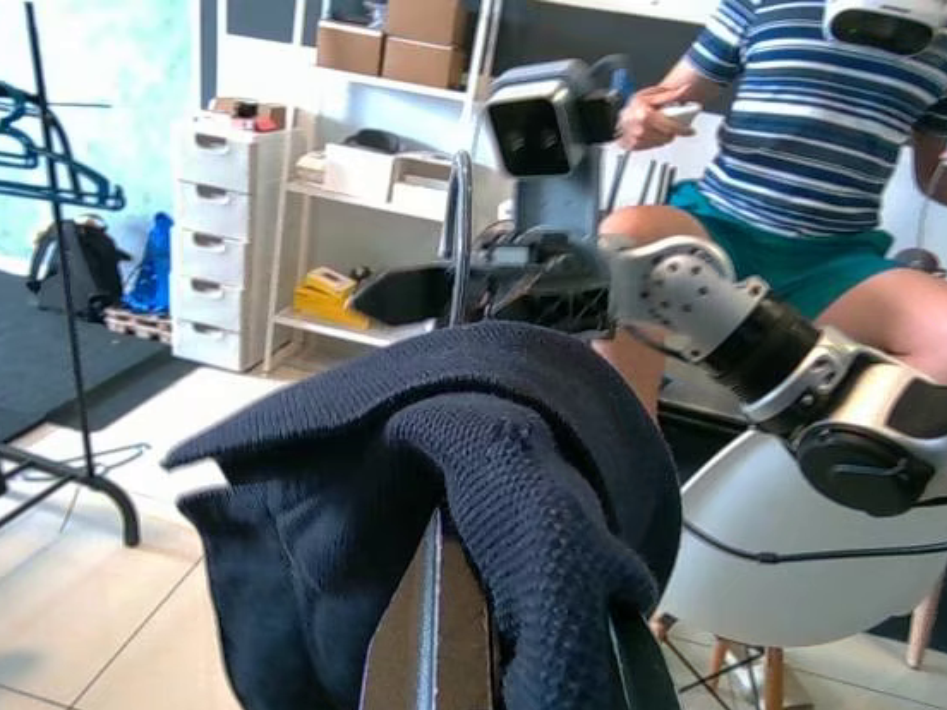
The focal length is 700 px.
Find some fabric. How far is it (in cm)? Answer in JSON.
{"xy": [834, 261], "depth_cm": 107.2}
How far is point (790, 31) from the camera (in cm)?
104.0
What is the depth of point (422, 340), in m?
0.12
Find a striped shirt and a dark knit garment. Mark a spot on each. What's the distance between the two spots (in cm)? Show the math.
Striped shirt: at (819, 124), depth ≈ 104.1 cm
Dark knit garment: at (503, 421), depth ≈ 8.8 cm
Difference in the image plane ≈ 69.4 cm
Depth difference = 104.1 - 8.8 = 95.3 cm
Straight-line distance = √(difference in the image plane² + depth difference²) = √(69.4² + 95.3²) = 117.9 cm
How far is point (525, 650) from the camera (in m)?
0.07
